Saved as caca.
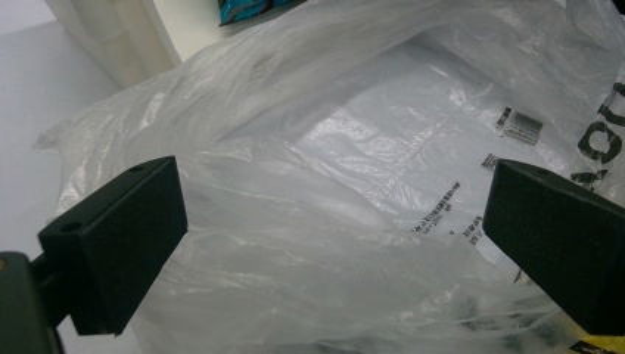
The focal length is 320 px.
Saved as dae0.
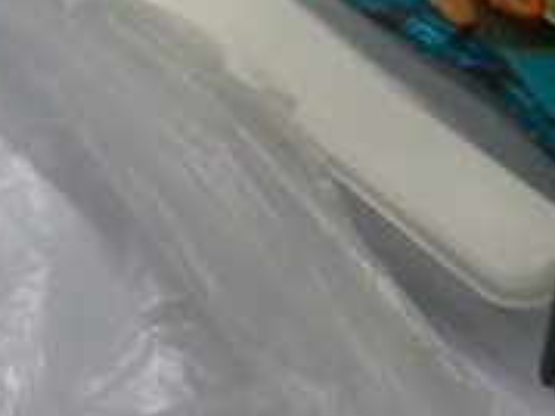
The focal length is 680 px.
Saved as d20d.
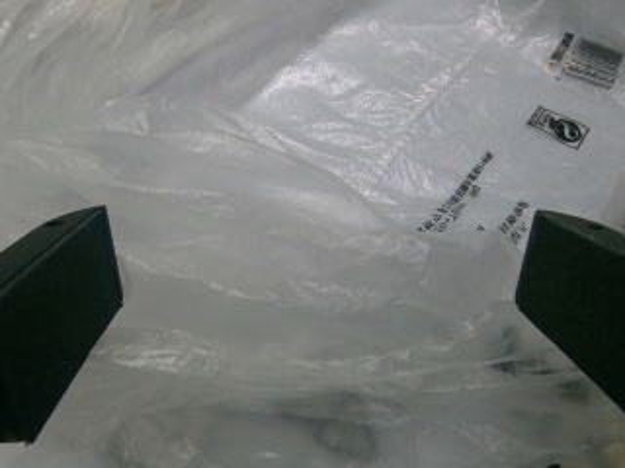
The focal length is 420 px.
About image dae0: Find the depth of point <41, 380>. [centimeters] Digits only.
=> 18
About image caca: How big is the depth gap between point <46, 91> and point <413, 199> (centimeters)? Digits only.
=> 5
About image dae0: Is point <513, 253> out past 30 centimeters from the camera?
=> no
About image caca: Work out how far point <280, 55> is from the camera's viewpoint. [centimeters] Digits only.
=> 21
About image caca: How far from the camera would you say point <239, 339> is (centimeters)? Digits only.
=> 13
